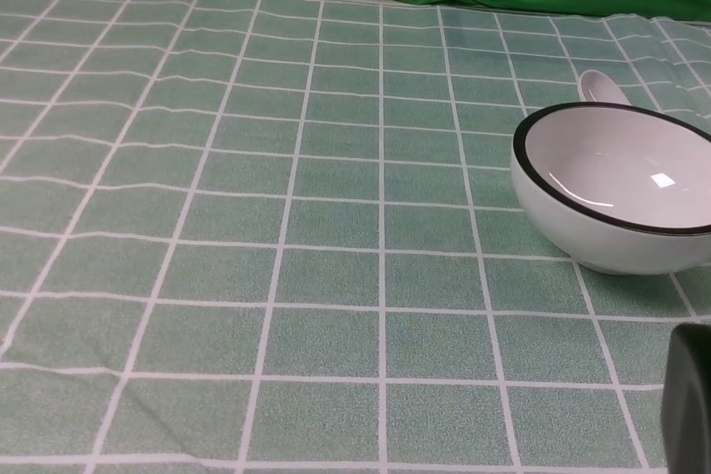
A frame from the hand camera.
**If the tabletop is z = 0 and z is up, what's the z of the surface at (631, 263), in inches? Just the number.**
1.2

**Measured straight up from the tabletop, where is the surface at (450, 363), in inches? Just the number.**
0.0

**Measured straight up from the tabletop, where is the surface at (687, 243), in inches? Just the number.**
1.9

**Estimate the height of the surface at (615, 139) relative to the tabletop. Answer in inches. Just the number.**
1.5

